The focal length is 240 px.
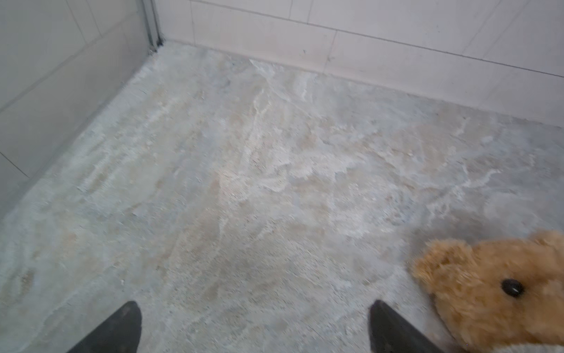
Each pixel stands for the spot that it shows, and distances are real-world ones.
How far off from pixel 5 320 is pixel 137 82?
363 millimetres

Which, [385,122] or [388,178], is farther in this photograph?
[385,122]

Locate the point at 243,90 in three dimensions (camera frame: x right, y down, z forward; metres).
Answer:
(-0.077, -0.154, 0.444)

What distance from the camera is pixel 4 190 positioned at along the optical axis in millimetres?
284

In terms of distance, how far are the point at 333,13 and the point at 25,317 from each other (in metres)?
0.601

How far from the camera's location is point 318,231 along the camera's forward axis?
30.5 centimetres

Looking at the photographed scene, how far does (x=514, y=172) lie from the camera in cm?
43.6

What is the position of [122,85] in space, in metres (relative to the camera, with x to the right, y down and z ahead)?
(-0.293, -0.157, 0.398)

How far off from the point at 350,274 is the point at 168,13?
0.589 meters

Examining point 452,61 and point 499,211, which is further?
point 452,61

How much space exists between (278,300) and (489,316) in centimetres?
19.1

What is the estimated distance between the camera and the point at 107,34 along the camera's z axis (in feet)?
1.333

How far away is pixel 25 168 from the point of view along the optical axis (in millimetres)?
307

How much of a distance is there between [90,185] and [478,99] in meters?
0.727

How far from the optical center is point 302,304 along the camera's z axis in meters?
0.253

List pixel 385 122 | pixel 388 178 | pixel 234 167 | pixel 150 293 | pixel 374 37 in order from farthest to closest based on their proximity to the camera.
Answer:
pixel 374 37 → pixel 385 122 → pixel 388 178 → pixel 234 167 → pixel 150 293

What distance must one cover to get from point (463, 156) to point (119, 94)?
60.0cm

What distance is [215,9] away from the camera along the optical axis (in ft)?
1.569

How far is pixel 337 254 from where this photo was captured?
0.293 m

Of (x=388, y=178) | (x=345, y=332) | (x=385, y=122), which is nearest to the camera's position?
(x=345, y=332)

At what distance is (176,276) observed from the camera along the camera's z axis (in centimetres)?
24.2

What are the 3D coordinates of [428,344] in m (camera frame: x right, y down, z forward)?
(0.041, 0.045, 0.072)

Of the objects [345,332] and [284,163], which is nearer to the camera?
[345,332]
